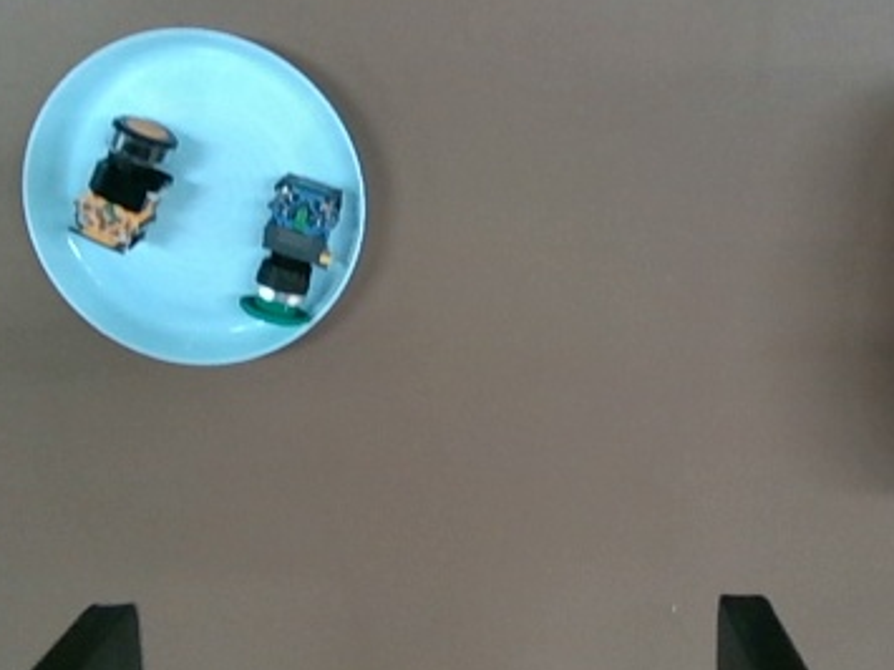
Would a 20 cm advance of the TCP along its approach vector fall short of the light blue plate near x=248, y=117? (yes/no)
yes
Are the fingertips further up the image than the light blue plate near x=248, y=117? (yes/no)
No.
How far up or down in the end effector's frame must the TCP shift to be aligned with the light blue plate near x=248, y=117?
It's 10.4 cm up.
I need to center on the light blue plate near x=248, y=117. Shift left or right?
The light blue plate near x=248, y=117? left.
